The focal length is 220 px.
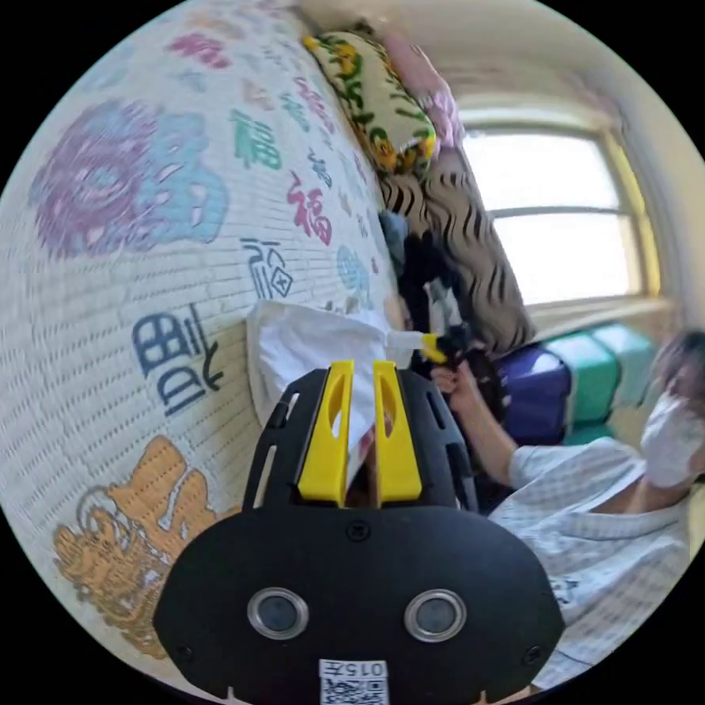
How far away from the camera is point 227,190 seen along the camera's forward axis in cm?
18.0

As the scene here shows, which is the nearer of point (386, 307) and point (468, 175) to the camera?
point (386, 307)

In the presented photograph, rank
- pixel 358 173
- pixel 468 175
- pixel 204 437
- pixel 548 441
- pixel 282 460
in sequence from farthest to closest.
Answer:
pixel 468 175
pixel 548 441
pixel 358 173
pixel 204 437
pixel 282 460

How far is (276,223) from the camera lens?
252mm

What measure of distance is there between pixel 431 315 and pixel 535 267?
125.8 cm

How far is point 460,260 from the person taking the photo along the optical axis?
3.468 ft

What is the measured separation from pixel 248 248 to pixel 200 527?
26.6cm

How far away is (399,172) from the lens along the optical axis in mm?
1047

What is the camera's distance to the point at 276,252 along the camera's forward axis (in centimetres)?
25.0

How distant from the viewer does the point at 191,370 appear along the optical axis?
0.150 m

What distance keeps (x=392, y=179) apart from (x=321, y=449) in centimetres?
138.9

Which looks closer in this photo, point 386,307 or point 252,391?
point 252,391

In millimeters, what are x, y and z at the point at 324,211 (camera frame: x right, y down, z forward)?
(-55, -266, 374)

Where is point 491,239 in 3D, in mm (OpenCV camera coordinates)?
(762, -634, 996)

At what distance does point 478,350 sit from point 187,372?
1277 mm

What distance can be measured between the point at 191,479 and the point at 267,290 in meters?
0.198

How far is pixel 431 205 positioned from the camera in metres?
1.035

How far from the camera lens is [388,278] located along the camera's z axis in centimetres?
76.8

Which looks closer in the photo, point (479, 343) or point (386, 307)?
point (386, 307)

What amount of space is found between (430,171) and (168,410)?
1.578 m

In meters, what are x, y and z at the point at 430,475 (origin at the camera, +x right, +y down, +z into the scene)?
(0.025, 0.039, 0.063)

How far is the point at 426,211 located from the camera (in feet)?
3.439

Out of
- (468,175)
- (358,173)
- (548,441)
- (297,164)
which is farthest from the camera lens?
(468,175)
